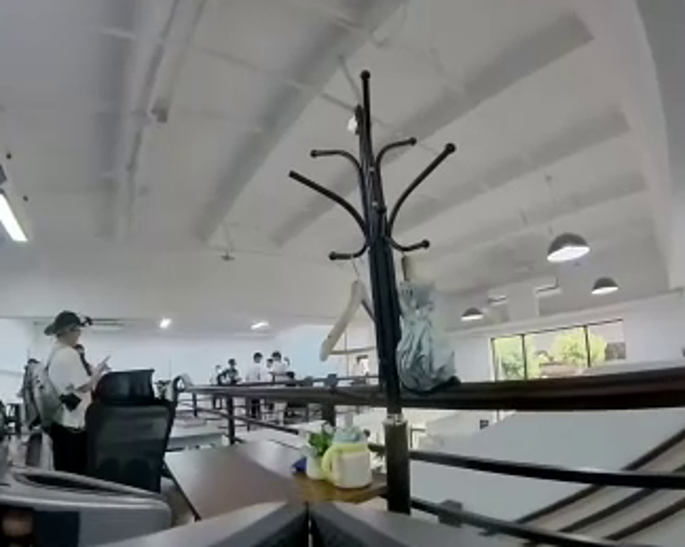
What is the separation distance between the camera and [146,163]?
3260mm

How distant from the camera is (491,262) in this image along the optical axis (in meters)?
6.039

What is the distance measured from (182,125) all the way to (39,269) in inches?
132.62

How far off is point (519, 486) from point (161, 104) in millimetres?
4134

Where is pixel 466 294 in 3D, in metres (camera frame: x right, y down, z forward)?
(2.555, 0.375, 6.494)

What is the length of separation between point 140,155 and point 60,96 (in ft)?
3.210

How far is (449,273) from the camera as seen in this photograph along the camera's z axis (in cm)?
658.5

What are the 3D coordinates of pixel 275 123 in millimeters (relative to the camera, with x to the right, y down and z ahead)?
(-653, -1574, 3237)

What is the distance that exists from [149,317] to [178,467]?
13.659 feet

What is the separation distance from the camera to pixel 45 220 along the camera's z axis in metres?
3.477

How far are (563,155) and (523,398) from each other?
166.55 inches

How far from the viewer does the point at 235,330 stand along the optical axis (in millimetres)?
5287

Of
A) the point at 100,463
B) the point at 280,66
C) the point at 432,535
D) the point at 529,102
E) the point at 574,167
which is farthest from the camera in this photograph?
the point at 574,167

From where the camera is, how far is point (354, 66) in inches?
102.62

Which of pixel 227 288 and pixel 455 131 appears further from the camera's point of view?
pixel 227 288

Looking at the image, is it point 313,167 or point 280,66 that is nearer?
point 280,66

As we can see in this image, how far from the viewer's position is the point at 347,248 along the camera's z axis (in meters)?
6.042

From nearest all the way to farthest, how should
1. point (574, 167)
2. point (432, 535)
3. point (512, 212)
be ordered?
point (432, 535) < point (574, 167) < point (512, 212)

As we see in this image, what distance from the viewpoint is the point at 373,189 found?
73.2 centimetres

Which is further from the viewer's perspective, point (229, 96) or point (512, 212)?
point (512, 212)

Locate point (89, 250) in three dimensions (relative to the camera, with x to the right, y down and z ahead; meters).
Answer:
(-3.940, -0.550, 4.236)

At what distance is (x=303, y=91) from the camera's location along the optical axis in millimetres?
2889

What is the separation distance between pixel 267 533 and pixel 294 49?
122.85 inches
